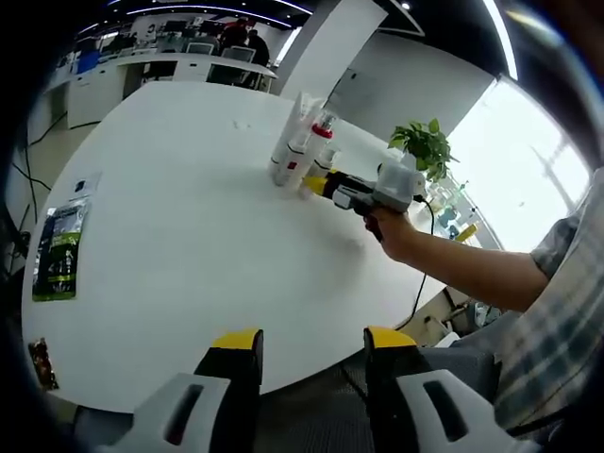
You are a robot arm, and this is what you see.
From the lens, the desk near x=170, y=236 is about 8.3 inches away.
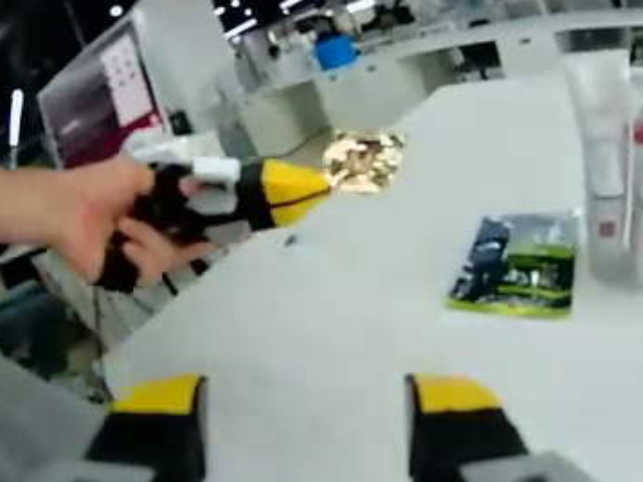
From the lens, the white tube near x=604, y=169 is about 9.0 inches away.
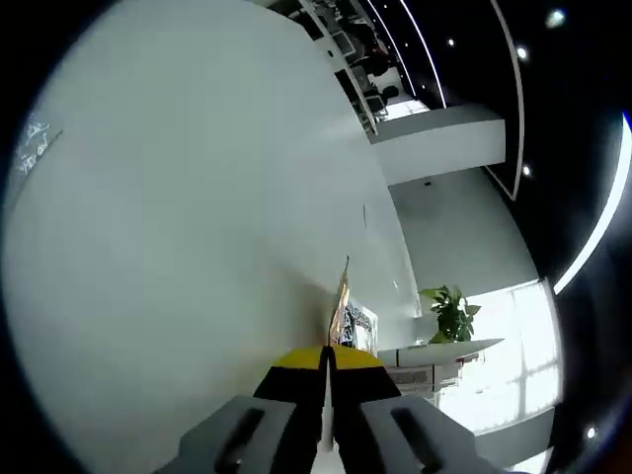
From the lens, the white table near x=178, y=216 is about 2.8 inches away.
